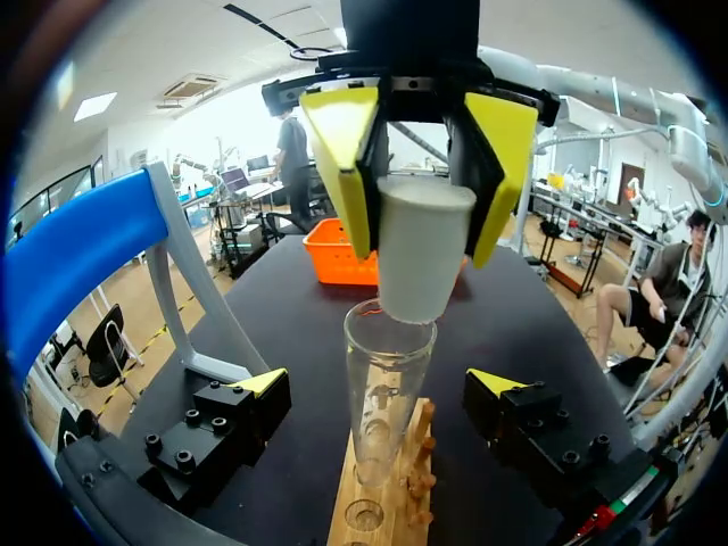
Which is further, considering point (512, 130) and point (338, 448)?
point (338, 448)

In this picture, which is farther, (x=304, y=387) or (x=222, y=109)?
(x=222, y=109)

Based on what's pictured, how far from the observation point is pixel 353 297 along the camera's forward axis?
1.390 ft

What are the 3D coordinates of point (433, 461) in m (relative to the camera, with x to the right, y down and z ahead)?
(0.057, 0.173, 0.186)

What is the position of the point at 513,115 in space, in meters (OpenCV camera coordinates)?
(0.056, -0.069, 0.068)

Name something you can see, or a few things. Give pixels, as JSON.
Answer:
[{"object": "glass test tube", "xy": [378, 393]}, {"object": "white stopper", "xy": [423, 243]}]

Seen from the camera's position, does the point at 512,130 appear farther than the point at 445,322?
No

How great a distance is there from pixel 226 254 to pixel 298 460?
2.224m

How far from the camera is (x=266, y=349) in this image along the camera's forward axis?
1.031 feet

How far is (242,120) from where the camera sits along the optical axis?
13.145 feet

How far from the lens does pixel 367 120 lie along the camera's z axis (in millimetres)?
71

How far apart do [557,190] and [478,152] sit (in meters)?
5.017

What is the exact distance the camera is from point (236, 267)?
2.059 meters

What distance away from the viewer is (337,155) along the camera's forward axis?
68 mm

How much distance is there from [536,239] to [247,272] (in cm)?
363.5

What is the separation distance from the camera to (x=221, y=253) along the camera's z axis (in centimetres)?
231.1

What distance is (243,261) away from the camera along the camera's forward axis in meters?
2.158

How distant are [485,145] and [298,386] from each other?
0.968ft
